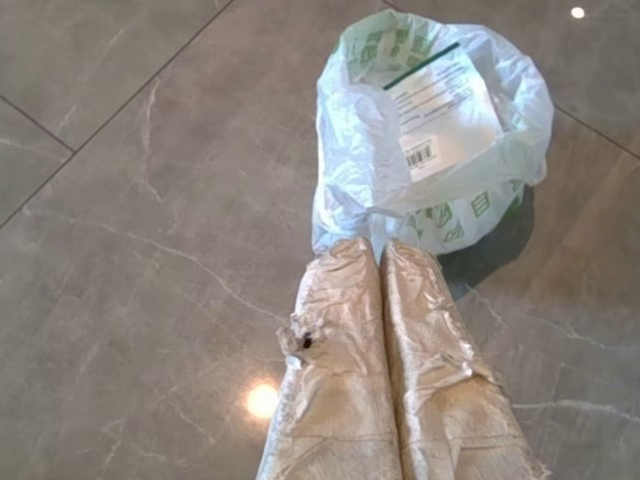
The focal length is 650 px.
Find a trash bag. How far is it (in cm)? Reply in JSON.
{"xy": [435, 111], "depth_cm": 64.4}
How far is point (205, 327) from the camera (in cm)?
70.5
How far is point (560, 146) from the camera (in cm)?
78.3
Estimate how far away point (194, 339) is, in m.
0.700
